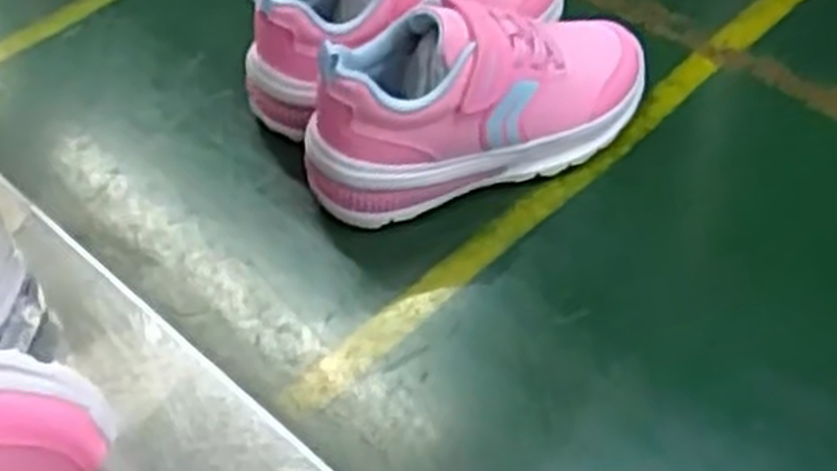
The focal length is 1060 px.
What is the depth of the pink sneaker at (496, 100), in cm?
58.7
